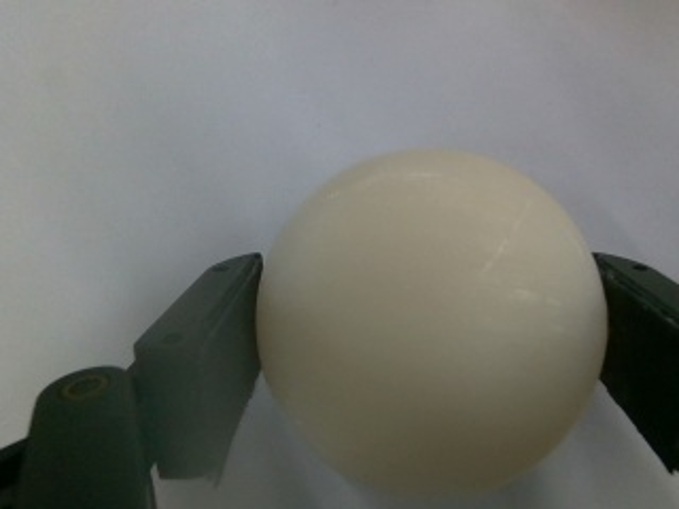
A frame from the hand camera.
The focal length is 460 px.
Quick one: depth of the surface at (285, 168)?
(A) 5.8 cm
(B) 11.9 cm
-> (B) 11.9 cm
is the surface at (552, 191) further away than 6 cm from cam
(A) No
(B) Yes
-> (B) Yes
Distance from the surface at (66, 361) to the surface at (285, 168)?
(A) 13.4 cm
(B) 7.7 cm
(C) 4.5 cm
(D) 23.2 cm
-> (B) 7.7 cm
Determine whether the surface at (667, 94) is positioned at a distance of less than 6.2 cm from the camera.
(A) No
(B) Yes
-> (A) No
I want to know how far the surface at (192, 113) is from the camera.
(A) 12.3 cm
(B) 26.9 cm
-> (A) 12.3 cm
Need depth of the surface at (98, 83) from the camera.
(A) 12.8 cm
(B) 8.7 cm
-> (A) 12.8 cm
